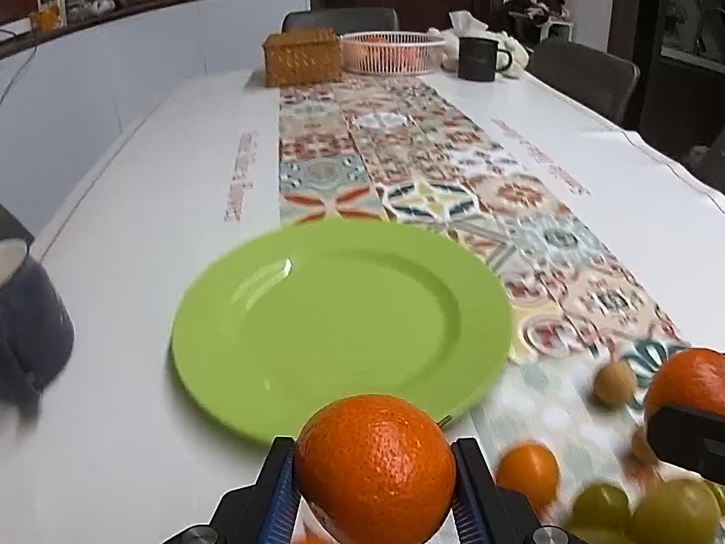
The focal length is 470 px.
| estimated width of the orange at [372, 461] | 3.5 cm |
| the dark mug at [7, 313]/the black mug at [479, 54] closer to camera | the dark mug |
